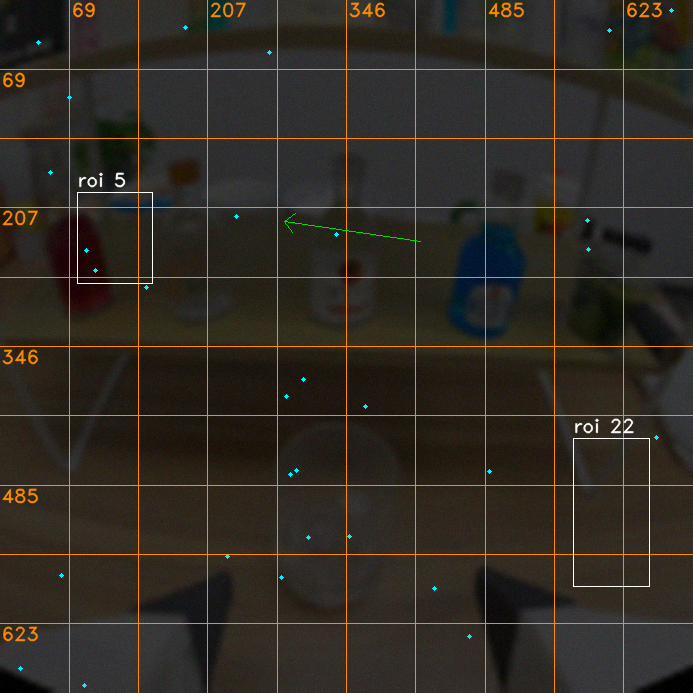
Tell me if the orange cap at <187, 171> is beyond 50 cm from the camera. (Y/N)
N.
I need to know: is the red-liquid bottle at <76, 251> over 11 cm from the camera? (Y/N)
Y.
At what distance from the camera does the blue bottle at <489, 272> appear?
About 24.8 cm.
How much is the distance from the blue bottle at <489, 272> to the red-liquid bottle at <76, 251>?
About 24.7 cm.
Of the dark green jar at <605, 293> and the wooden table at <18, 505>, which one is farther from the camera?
The wooden table.
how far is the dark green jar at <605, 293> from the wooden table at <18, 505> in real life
About 49.0 cm.
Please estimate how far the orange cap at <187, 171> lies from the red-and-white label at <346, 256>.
About 9.9 cm.
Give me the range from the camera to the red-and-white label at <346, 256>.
About 24.4 cm.
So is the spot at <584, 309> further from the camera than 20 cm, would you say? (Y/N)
Y.
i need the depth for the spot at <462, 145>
About 188.6 cm.
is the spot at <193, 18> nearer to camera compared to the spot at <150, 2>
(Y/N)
N.
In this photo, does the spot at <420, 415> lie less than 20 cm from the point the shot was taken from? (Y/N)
N.
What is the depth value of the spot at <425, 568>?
About 31.4 cm.
